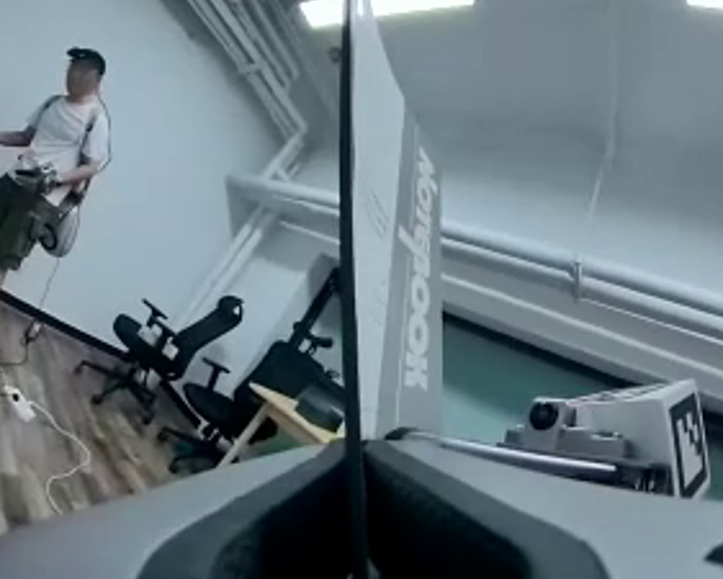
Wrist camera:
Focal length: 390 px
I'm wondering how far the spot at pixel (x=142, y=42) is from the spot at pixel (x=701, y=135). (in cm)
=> Approx. 389.4 cm.
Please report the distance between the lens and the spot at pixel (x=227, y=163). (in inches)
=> Approx. 127.0 in.
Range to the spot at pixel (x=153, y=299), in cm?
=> Approx. 306.9 cm.
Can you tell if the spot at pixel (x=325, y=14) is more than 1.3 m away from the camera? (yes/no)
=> Yes.
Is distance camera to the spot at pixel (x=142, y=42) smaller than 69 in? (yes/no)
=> No.
